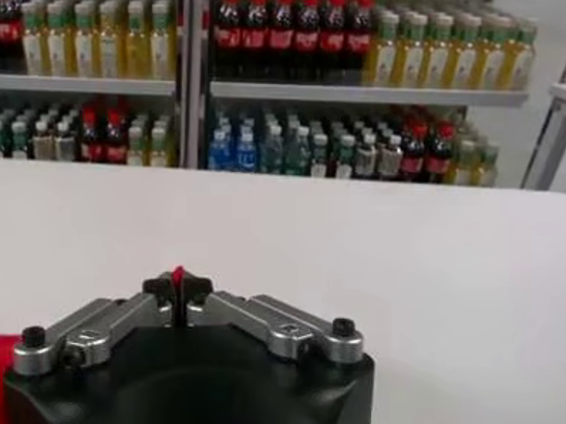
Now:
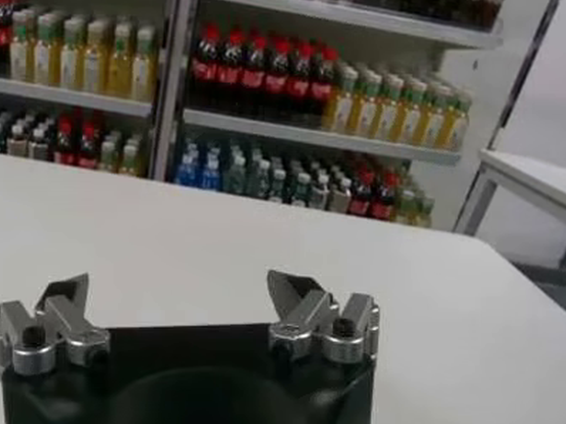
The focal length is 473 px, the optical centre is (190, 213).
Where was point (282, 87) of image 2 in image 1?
[314, 44]
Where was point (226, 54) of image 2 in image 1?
[250, 16]
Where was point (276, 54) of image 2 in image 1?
[305, 8]
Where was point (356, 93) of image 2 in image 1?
[399, 39]
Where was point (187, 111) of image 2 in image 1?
[213, 84]
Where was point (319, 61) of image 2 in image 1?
[353, 9]
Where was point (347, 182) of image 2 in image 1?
[397, 140]
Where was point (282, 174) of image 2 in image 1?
[323, 139]
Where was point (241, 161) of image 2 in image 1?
[277, 130]
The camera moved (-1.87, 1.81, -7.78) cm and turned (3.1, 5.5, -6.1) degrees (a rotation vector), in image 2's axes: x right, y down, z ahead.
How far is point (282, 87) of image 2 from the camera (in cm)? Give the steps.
In image 1: (314, 44)
Lens distortion: small
With the camera's turn undone = (314, 44) rotated by (-3.1, -5.5, 6.1) degrees = (280, 87)
Parallax in x = 280 - 282 = -2 px, too small to triangulate
Depth by eye: about 141.6 cm
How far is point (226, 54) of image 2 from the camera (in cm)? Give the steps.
In image 1: (250, 16)
Lens distortion: small
With the camera's turn undone = (250, 16) rotated by (-3.1, -5.5, 6.1) degrees = (222, 52)
Parallax in x = 222 - 226 = -4 px, too small to triangulate
Depth by eye: about 138.9 cm
